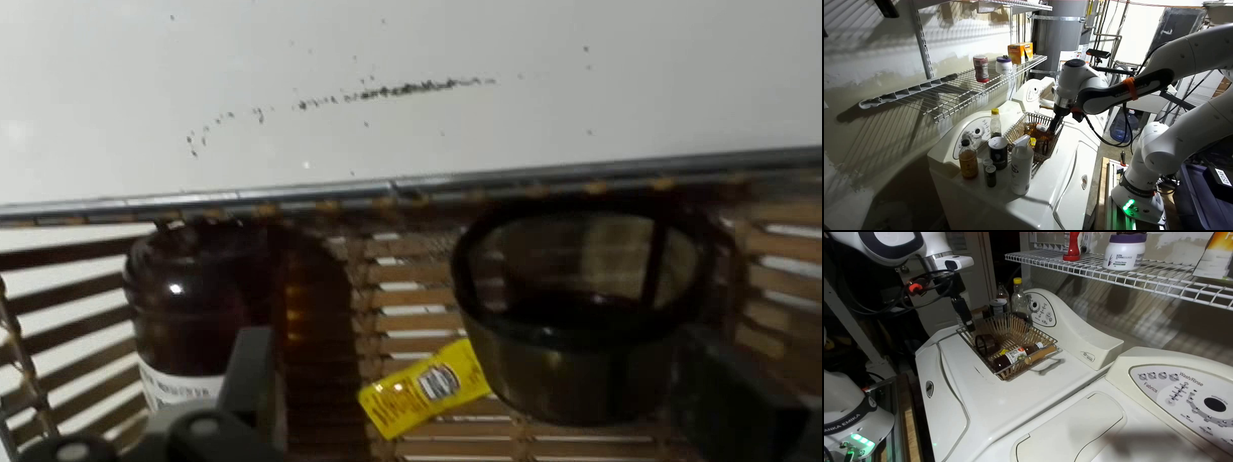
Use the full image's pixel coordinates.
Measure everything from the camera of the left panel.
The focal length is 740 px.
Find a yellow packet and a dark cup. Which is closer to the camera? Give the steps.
Yellow packet: pixel (427, 387), depth ≈ 38.4 cm
Dark cup: pixel (578, 347), depth ≈ 25.3 cm
Depths: 25.3 < 38.4
Answer: dark cup
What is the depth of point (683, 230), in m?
0.292
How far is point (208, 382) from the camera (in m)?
0.318
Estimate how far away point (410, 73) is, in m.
0.298
